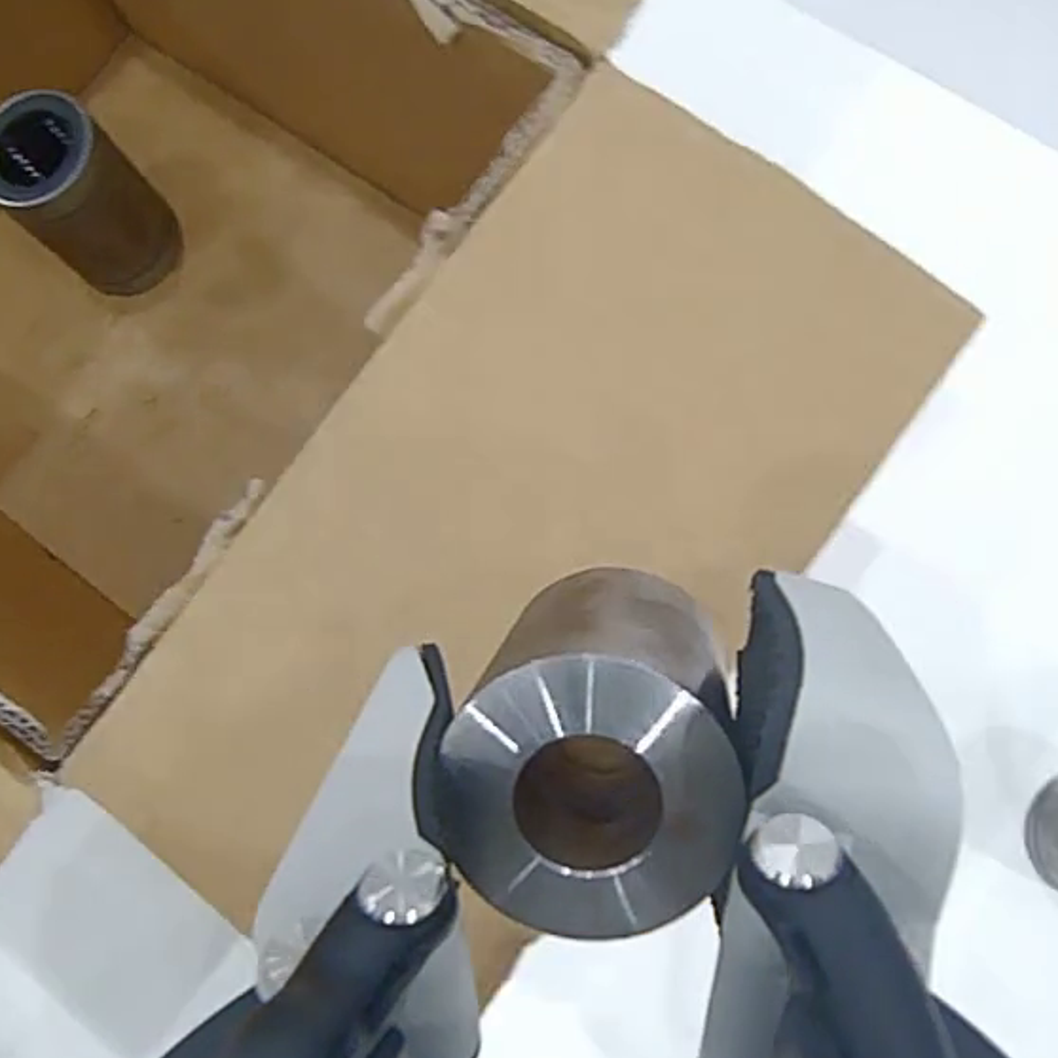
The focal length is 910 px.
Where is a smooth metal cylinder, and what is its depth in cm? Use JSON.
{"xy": [40, 160], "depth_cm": 36.3}
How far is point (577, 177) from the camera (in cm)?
22.8
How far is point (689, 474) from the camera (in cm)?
21.4
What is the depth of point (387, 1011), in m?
0.08
